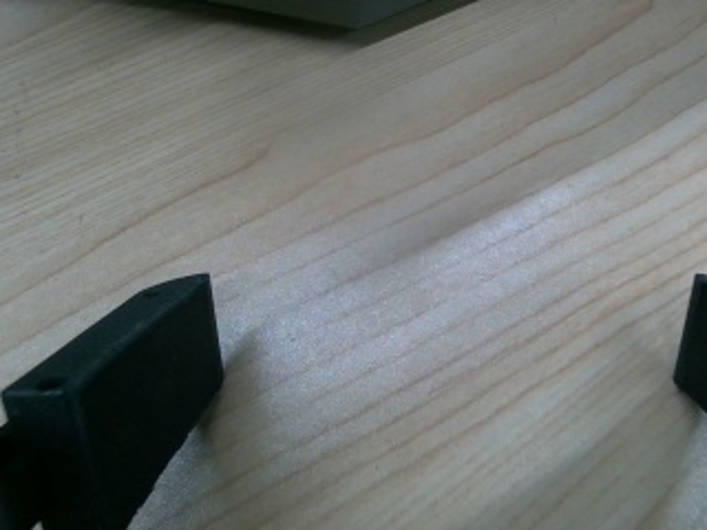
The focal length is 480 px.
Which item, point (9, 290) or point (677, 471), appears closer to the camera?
point (677, 471)

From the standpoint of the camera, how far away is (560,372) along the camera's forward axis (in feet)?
0.411

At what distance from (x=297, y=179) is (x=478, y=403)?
0.091 m

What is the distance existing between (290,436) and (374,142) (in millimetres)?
100

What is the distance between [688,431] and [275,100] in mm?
168

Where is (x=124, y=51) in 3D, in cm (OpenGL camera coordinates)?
(-9.0, 8.5, -19.8)

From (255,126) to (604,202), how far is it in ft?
0.404

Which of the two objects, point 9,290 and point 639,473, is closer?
point 639,473

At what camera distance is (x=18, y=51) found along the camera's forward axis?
0.200 m

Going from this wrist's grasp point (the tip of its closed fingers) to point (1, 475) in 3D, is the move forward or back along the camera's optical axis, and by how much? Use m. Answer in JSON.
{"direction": "back", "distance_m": 0.054}

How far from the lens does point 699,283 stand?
0.276ft

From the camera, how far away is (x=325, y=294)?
0.462 feet

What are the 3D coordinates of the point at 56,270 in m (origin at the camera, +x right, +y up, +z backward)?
(-0.088, -0.002, -0.151)

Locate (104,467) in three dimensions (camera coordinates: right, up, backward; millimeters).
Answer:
(-33, -27, -66)

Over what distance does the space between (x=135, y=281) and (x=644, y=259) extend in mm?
154

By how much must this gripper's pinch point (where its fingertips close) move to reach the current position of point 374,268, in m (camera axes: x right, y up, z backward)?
(-0.014, 0.005, -0.033)

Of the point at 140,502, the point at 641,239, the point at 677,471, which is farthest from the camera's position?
the point at 641,239

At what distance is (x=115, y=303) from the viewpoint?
0.470ft

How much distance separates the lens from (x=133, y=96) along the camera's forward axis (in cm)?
18.5

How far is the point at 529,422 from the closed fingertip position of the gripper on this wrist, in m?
0.043

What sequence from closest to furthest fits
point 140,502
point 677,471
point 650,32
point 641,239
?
1. point 140,502
2. point 677,471
3. point 641,239
4. point 650,32

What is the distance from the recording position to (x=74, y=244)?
6.10 inches

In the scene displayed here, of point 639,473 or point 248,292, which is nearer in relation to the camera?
point 639,473

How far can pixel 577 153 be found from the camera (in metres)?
0.161

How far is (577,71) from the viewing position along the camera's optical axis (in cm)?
18.0

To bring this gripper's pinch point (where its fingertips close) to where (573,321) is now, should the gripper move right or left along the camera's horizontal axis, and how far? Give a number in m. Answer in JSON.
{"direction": "right", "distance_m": 0.042}

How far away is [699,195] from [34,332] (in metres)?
0.209
